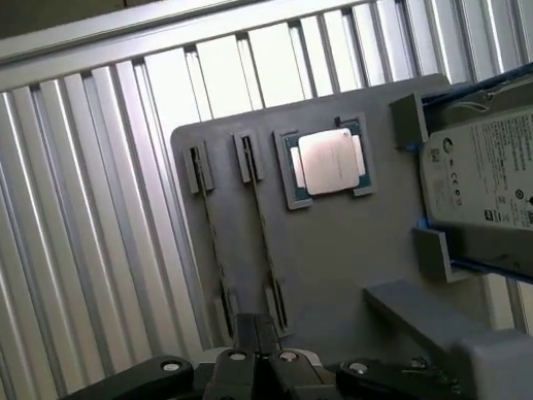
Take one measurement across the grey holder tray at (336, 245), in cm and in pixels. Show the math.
True size ≈ 17.0 cm
Edges: (196, 261), (422, 216)
Apparent size = √((422 - 196)² + (261 - 216)²) = 230 px
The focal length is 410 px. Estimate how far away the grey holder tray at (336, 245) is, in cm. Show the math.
Depth = focal length · true size / apparent size = 410 · 17.0 / 230 = 30.3 cm
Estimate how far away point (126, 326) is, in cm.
31.3
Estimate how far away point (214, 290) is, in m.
0.303
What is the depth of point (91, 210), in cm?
31.1
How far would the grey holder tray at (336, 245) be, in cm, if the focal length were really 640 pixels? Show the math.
Depth = focal length · true size / apparent size = 640 · 17.0 / 230 = 47.3 cm
